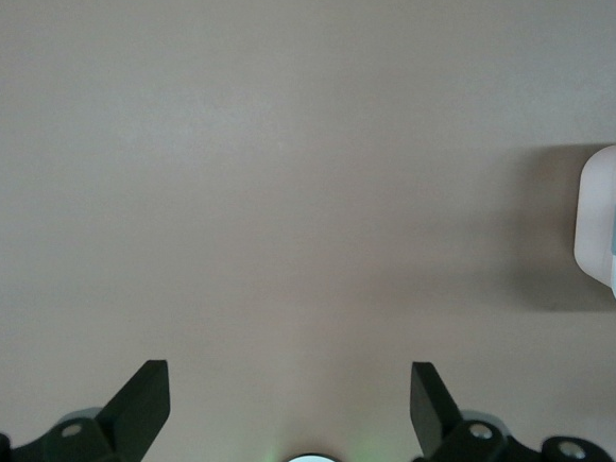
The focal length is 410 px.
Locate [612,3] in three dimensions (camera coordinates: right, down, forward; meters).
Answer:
(0.425, -0.317, 0.562)

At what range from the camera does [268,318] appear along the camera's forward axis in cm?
67.1

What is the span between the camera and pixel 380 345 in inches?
26.25

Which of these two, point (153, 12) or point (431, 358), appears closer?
point (153, 12)

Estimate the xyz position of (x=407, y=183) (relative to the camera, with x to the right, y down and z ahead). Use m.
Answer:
(0.151, -0.072, 0.621)

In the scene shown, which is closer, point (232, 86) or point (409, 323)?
point (232, 86)

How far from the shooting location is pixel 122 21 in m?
0.608

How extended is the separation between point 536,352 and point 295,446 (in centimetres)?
43.1

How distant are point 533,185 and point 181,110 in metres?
0.544

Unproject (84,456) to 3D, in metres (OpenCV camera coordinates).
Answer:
(-0.052, 0.052, 0.096)

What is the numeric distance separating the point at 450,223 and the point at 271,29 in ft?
1.292

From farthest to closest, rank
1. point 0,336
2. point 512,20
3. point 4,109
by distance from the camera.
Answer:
point 0,336 → point 4,109 → point 512,20

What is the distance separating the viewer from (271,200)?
0.638 meters

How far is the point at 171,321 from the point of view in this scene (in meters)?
0.683

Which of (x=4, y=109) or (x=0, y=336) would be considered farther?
(x=0, y=336)

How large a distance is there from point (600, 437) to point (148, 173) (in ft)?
2.793

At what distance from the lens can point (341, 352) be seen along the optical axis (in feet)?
2.209

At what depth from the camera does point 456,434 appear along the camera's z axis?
0.104 metres

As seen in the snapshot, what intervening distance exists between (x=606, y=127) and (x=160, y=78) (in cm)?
66.4

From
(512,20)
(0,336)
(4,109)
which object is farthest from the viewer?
(0,336)

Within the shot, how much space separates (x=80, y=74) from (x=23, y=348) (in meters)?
0.468

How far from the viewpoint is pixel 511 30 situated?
575 millimetres

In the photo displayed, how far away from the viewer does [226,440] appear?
2.341ft
